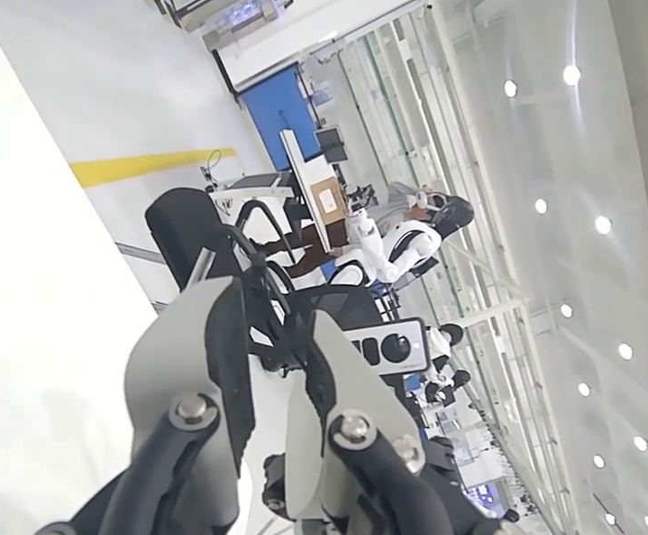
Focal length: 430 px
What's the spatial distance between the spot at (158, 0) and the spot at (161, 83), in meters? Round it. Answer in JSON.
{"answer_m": 1.3}

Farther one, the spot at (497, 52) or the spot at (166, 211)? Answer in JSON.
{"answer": "spot at (497, 52)"}

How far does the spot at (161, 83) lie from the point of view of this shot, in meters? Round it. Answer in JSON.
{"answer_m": 3.3}

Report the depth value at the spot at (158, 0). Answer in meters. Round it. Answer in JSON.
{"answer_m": 4.0}

